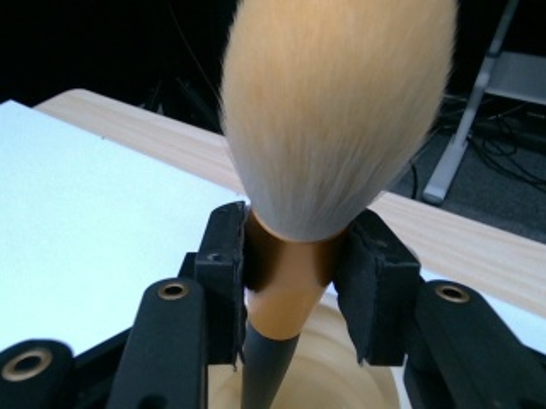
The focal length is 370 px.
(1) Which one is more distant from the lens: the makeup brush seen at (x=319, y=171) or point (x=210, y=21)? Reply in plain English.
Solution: I'd go with point (x=210, y=21).
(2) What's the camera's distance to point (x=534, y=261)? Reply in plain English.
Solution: Approximately 12 inches.
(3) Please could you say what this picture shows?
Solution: It shows a big, soft-bristled brush held between the black jaws of a gripper above a table.
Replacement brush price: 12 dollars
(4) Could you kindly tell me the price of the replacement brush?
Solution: The replacement brush costs 12 dollars.
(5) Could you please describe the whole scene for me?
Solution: A black two-fingered gripper is holding a large brush with fluffy, pale tan bristles pointing upwards. Beneath it are a round cream-coloured object and a white sheet on a light wooden table. The background is dark, with a grey floor, some cables and a metal leg visible on the right.
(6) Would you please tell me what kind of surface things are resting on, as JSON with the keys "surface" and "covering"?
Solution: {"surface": "light wooden table", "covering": "white sheet"}
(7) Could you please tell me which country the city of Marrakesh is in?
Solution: Morocco
